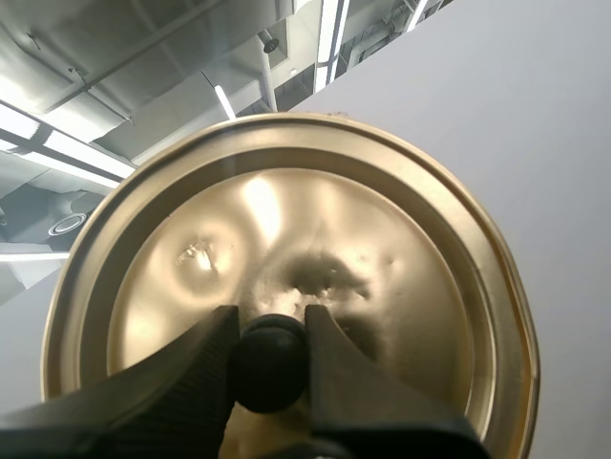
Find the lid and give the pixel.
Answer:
(382, 249)

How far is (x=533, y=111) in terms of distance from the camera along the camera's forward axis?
0.443m

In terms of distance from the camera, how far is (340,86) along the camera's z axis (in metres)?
0.430

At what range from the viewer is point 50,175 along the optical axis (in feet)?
3.407

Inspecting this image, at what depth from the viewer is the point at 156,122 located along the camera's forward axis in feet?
2.665

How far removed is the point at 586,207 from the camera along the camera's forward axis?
0.447 metres

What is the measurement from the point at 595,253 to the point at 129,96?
79.8 cm

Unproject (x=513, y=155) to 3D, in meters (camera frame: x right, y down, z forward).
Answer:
(0.240, -0.088, 0.441)

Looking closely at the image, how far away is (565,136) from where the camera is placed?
0.445 meters

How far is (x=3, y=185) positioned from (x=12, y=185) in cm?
2.1

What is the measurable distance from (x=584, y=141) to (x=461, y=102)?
16.0cm

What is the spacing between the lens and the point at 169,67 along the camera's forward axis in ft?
2.293

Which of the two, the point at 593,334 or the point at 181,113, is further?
the point at 181,113

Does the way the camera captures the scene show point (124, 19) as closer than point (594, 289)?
No

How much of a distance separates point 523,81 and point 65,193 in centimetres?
120.6

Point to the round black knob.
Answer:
(270,367)

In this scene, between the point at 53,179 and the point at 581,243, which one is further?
the point at 53,179

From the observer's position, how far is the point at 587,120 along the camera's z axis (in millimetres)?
446

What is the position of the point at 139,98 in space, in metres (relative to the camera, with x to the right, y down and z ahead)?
(-0.340, -0.257, 0.727)
